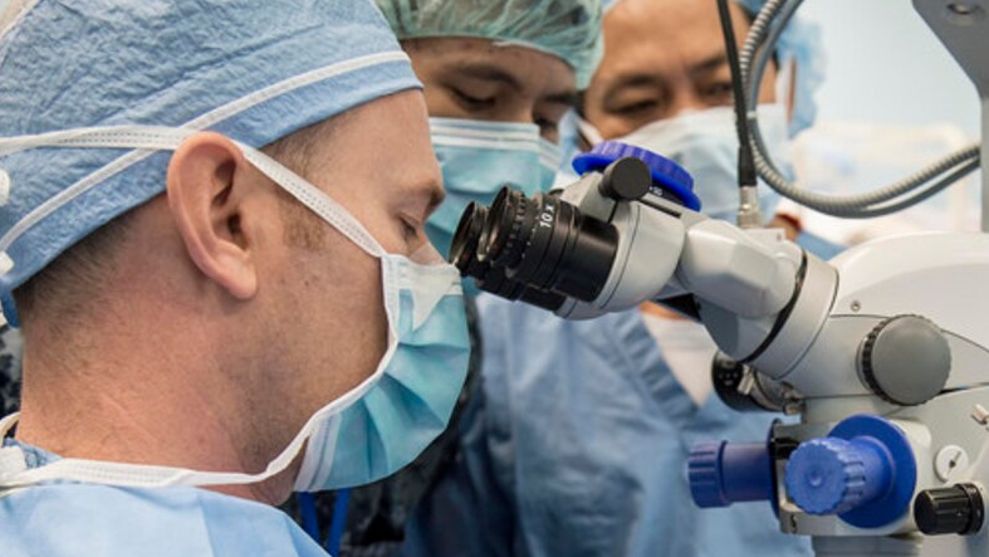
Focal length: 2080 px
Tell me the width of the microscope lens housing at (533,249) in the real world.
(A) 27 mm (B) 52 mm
B
